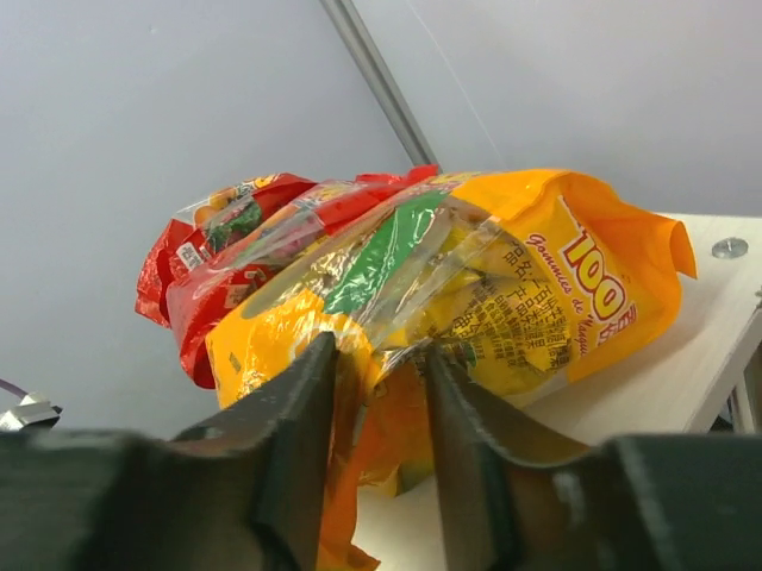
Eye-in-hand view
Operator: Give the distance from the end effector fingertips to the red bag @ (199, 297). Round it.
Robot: 0.13 meters
